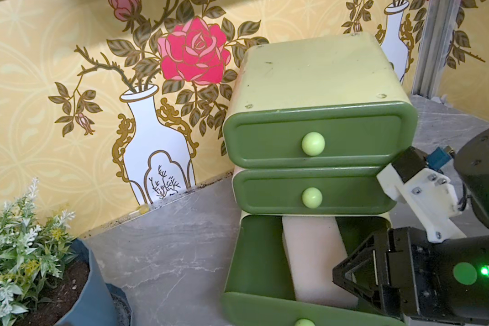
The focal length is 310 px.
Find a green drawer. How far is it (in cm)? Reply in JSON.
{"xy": [367, 133], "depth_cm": 28.9}
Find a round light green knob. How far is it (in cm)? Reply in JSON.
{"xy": [312, 140], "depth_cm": 29.9}
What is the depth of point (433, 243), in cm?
23.5
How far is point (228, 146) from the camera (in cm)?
34.0
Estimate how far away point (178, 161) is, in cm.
60.7
